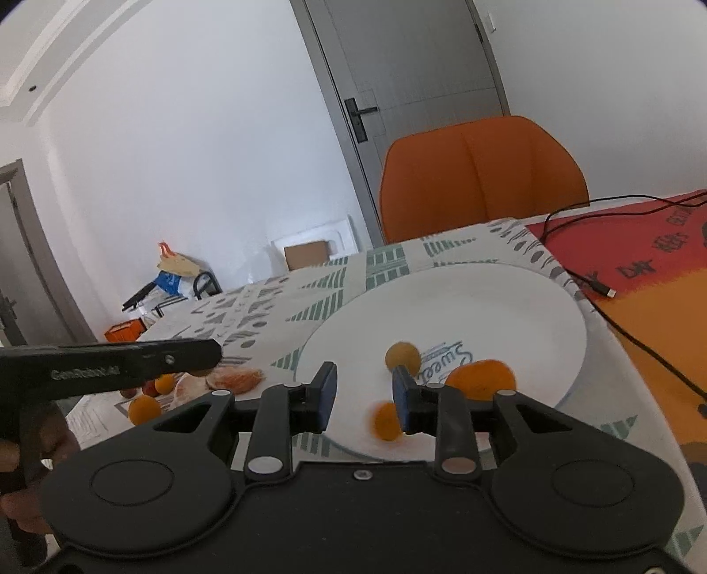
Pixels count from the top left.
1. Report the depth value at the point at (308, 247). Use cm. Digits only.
173.5
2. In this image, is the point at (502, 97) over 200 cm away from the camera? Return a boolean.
False
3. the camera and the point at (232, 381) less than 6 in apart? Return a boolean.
False
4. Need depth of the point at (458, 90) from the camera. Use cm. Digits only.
134.7
